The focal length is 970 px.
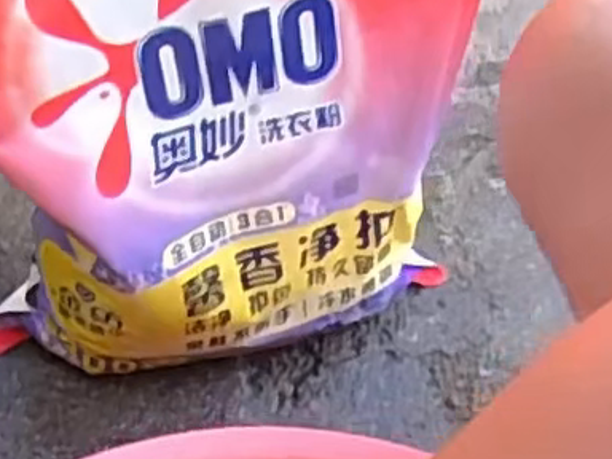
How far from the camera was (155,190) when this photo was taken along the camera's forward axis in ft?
1.759

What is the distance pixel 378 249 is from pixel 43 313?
221 millimetres

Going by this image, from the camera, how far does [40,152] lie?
0.488 metres

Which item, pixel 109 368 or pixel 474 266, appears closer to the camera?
pixel 109 368

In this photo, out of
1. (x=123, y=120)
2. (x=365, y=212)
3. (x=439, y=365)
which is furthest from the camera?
(x=439, y=365)

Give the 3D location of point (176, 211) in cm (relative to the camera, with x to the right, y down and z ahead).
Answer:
(-7.4, -1.0, 54.5)

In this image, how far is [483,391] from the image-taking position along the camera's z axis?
690mm

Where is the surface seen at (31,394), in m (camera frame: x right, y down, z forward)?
(-0.181, 0.109, 0.632)

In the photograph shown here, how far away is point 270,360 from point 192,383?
0.187ft

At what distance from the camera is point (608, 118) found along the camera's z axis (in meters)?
0.371

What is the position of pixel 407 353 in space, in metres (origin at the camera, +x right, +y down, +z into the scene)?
(0.070, 0.086, 0.696)

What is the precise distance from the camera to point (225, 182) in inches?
21.86

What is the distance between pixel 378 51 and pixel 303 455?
219 millimetres

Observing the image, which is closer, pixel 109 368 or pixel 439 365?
pixel 109 368

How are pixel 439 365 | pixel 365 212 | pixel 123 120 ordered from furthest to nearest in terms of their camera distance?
1. pixel 439 365
2. pixel 365 212
3. pixel 123 120

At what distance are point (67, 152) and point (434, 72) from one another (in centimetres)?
21.1

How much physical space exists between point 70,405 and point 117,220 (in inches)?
6.66

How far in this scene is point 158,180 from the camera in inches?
21.09

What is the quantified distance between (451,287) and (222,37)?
0.312m

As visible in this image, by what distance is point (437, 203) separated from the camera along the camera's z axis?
0.779m

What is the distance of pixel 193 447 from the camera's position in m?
0.489

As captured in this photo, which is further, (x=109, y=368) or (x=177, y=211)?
(x=109, y=368)

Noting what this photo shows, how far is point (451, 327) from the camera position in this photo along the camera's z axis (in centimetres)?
71.4
